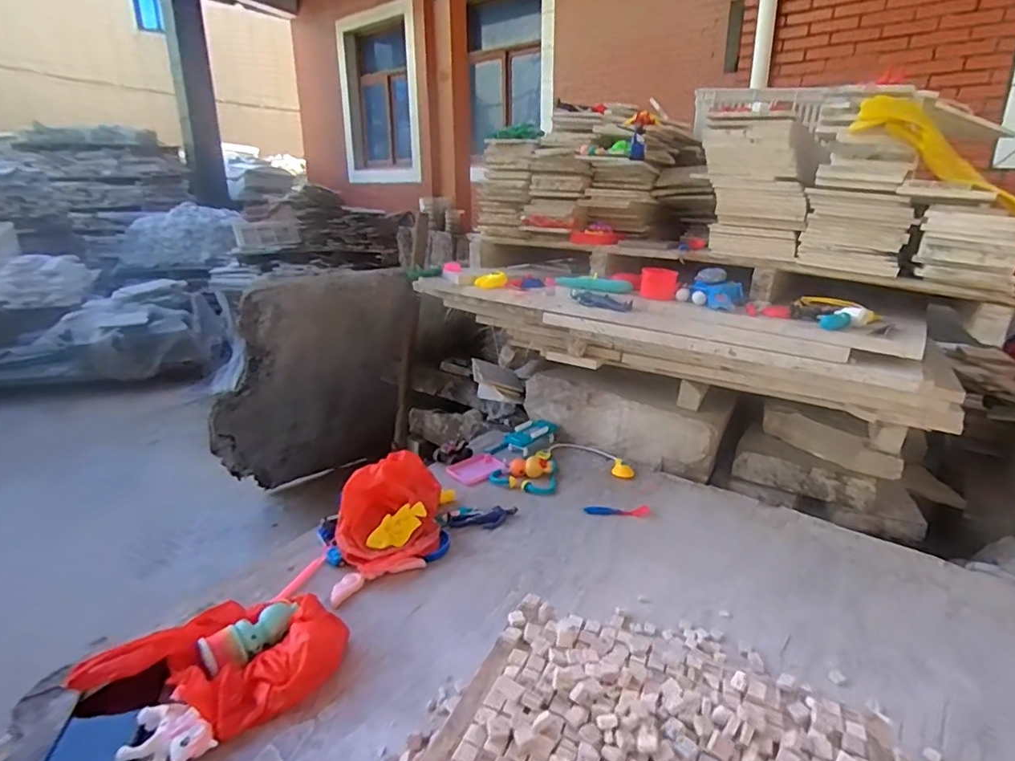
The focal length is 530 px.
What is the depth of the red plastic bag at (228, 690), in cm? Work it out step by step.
Opposite edges: (78, 692), (316, 596)
Actual size ≈ 32.5 cm
Size in the image = √((316 − 78)² + (692 − 596)²) = 257 px
Distance from the camera = focal length × actual size ÷ size in the image = 530 × 32.5 ÷ 257 = 67.0 cm
